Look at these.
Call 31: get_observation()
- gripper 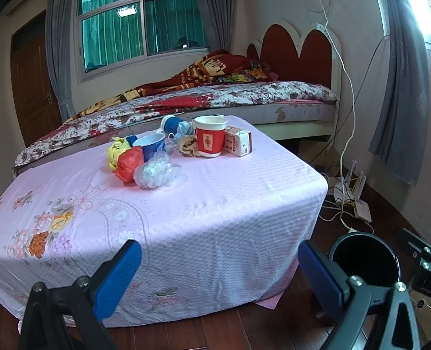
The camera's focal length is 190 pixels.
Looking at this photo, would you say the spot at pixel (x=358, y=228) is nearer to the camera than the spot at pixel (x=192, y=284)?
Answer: No.
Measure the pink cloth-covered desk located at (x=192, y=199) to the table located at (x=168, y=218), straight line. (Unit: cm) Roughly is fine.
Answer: 5 cm.
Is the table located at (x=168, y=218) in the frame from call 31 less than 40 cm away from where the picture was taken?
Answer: Yes.
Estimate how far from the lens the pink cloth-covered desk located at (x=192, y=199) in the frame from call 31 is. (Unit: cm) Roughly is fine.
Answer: 30 cm.
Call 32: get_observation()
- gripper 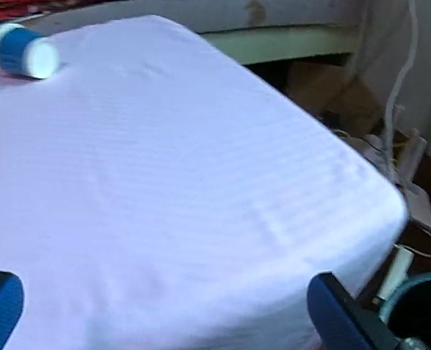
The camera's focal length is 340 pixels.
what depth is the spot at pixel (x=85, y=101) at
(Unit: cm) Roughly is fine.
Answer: 33 cm.
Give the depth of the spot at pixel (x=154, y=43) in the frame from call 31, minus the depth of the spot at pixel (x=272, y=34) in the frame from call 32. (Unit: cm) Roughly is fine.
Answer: 92 cm.
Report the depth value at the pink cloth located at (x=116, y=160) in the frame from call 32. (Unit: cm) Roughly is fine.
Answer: 26 cm.
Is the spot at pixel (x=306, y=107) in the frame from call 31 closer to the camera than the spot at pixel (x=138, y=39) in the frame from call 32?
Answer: No.
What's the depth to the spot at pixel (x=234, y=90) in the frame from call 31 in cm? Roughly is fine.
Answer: 83 cm.
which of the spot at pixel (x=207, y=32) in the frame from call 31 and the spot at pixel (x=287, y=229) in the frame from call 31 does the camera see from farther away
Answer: The spot at pixel (x=207, y=32) in the frame from call 31.
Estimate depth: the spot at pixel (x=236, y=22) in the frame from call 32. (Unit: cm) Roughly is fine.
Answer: 74 cm.
